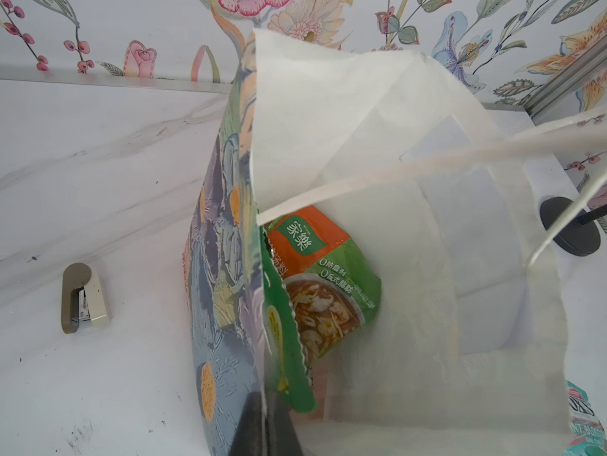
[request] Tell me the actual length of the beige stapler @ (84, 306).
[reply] 2.3 inches
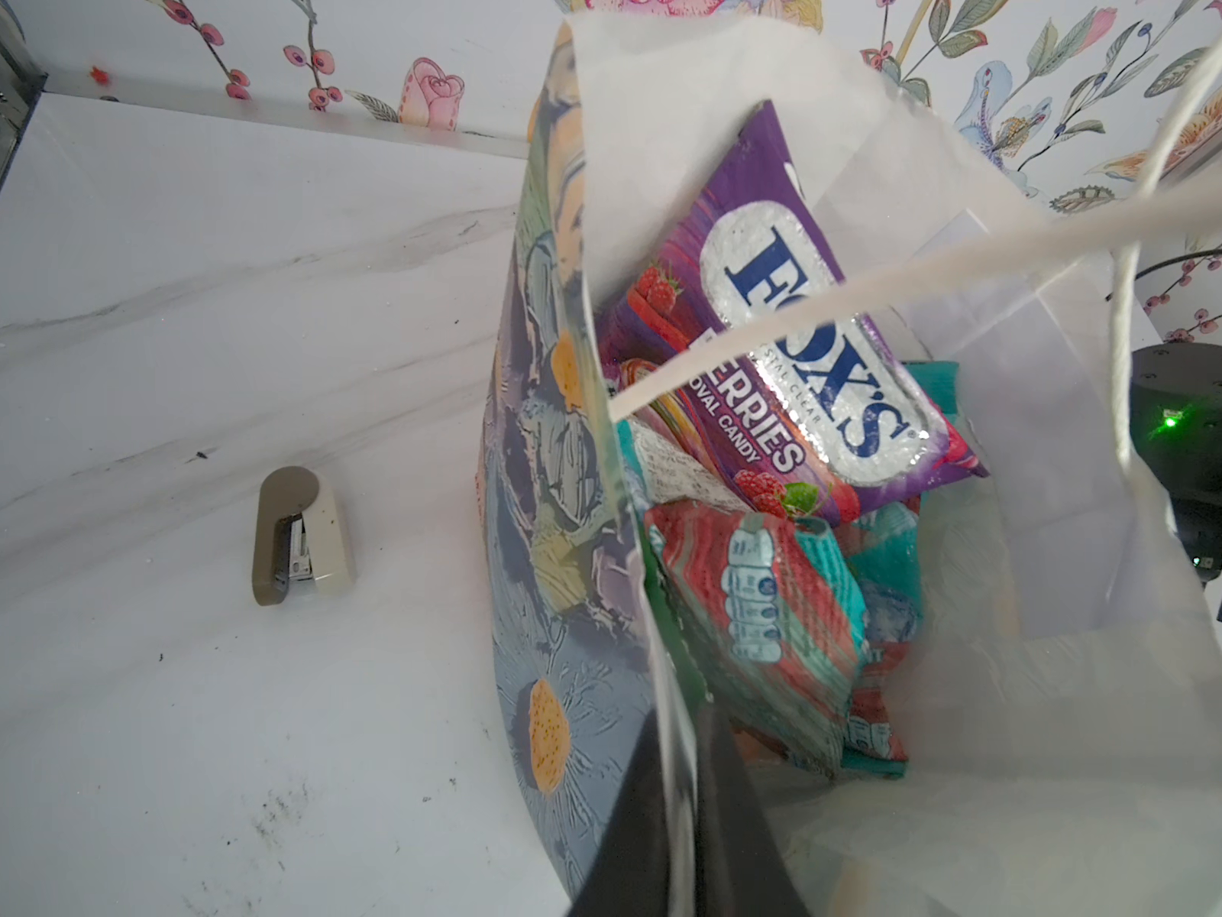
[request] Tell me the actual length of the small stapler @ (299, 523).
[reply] 2.3 inches
